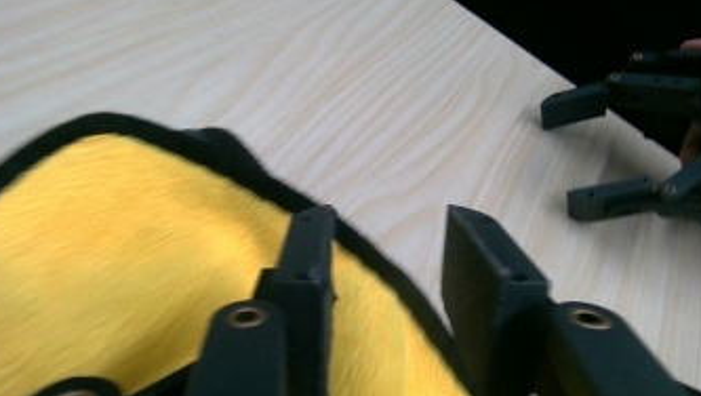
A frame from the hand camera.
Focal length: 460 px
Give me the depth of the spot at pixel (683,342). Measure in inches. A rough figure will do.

9

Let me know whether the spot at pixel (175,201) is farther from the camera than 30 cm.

no

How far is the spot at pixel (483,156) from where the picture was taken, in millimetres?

278

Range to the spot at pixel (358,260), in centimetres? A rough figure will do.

18

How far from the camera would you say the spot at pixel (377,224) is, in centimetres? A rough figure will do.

22

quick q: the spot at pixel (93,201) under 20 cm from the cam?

yes

